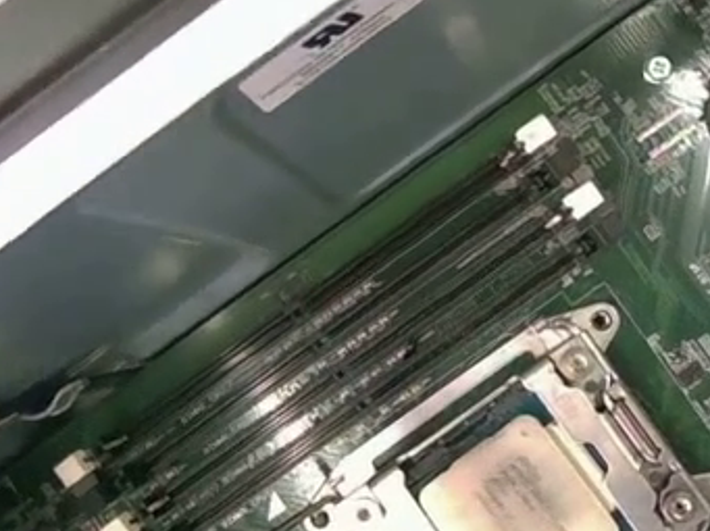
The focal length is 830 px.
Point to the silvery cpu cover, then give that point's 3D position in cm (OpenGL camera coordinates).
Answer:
(615,398), at (6.9, -3.5, -21.1)

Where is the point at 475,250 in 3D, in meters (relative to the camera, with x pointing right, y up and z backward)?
(0.033, 0.004, -0.221)

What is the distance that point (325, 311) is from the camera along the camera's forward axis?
0.23m

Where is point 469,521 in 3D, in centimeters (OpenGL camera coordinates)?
(3.0, -6.7, -21.2)

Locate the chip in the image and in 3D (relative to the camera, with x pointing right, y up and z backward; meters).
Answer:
[519,498], at (0.043, -0.061, -0.211)

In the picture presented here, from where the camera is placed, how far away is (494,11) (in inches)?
6.03

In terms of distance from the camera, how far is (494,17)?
156 millimetres

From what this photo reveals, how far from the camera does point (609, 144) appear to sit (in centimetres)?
22.0

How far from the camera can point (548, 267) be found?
21.6 centimetres

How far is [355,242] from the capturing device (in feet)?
0.75

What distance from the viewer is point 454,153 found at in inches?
8.80

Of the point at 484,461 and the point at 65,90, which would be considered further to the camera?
the point at 484,461

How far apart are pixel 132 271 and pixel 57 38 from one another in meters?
0.09

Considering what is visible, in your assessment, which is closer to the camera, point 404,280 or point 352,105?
point 352,105

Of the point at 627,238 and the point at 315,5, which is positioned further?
the point at 627,238

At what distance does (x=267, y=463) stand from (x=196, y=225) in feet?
0.31

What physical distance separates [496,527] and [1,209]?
0.538 ft

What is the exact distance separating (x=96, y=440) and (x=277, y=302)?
0.205ft

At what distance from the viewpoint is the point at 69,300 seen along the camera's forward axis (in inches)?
6.19
